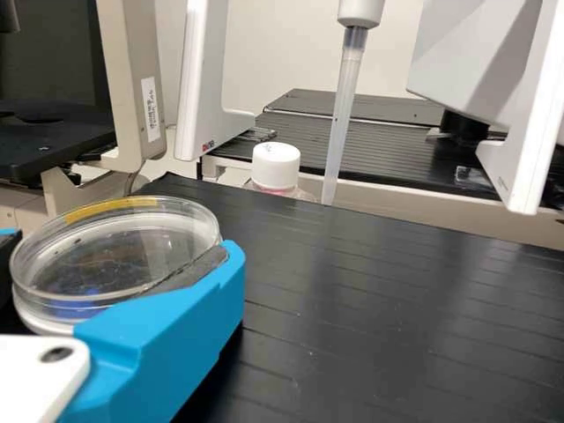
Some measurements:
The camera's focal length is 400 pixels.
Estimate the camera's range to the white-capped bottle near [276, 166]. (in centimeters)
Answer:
Approximately 29.0 cm.
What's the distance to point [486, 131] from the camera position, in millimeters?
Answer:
I'd say 440 mm.
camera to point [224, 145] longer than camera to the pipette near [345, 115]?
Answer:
yes
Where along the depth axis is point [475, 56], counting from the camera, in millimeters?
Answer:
Depth: 359 mm.
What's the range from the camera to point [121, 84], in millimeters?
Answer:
Its depth is about 292 mm.
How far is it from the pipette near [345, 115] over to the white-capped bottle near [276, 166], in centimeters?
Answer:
It's about 7.2 cm.
